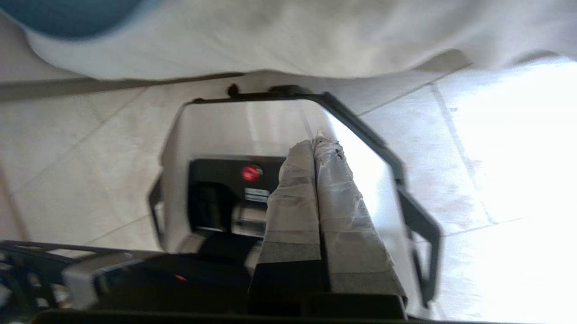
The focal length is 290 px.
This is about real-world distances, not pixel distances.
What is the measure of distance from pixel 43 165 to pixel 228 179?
1.118m

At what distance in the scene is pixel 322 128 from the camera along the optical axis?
1.435 feet

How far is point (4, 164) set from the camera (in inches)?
51.26

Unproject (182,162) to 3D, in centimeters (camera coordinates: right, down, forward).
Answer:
(-21.1, -0.2, 55.9)

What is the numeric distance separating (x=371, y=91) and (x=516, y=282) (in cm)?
52.2

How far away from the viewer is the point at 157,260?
39.7 centimetres

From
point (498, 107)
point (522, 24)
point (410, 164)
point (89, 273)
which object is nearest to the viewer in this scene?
point (522, 24)

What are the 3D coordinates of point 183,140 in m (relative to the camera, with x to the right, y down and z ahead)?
(-0.202, -0.043, 0.541)

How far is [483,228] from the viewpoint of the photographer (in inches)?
24.51

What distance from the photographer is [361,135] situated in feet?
1.474

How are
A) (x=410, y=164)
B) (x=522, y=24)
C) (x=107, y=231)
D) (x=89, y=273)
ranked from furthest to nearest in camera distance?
1. (x=107, y=231)
2. (x=410, y=164)
3. (x=89, y=273)
4. (x=522, y=24)

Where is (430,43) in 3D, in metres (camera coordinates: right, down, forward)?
(0.084, -0.072, 0.174)

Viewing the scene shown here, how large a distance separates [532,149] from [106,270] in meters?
0.736

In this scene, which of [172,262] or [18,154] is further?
[18,154]

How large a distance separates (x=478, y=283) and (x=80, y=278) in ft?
2.534

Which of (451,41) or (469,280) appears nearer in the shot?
(451,41)

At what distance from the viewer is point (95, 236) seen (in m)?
1.184

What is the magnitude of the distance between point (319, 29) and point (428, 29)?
63mm

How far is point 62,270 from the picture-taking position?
1.326ft

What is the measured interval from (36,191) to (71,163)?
0.345m

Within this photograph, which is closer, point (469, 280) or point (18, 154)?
point (469, 280)

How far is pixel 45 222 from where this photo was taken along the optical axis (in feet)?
4.306

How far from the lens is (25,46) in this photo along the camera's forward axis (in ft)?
0.860
